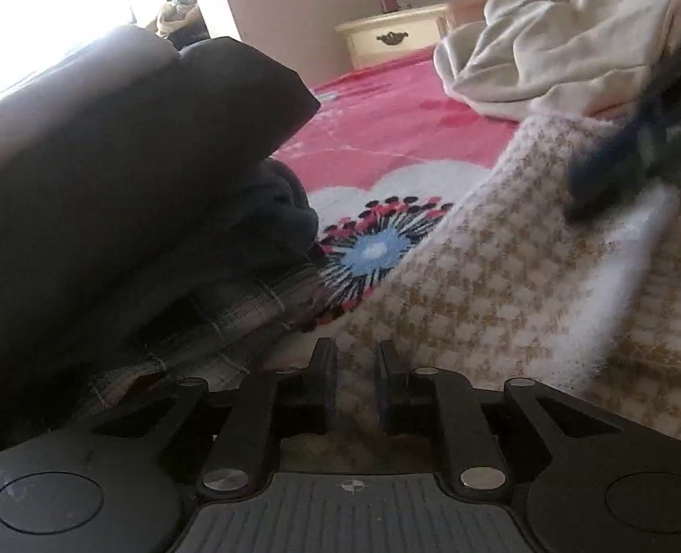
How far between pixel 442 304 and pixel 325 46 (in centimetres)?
166.5

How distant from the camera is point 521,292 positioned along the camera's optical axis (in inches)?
6.10

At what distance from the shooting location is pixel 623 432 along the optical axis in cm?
6.4

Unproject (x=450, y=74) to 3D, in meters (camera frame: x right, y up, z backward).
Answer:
(0.134, 0.246, -0.478)

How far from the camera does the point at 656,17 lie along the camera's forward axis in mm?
284

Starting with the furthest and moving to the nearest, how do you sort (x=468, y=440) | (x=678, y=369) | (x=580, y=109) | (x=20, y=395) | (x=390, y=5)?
1. (x=390, y=5)
2. (x=580, y=109)
3. (x=20, y=395)
4. (x=678, y=369)
5. (x=468, y=440)

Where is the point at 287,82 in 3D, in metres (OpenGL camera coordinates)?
(-0.023, 0.083, -0.172)

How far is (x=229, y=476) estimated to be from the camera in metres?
0.063

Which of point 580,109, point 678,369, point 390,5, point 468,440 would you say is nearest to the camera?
point 468,440

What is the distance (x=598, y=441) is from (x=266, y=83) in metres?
0.173

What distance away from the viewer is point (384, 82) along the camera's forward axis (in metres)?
0.629

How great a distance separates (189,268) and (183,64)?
90 millimetres

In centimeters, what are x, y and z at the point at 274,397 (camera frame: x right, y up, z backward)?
(-1.5, -2.8, -9.5)

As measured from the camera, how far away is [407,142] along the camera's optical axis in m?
0.404

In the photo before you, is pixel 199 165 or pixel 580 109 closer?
pixel 199 165

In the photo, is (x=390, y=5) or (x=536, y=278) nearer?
(x=536, y=278)

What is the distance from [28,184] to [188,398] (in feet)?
0.377

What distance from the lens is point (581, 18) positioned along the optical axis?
381mm

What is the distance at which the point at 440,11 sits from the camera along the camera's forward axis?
3.694 feet

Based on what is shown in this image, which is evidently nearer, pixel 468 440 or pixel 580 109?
pixel 468 440

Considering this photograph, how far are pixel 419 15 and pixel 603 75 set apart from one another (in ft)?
3.632

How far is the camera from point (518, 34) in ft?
1.368

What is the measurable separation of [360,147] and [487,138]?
13.0 centimetres
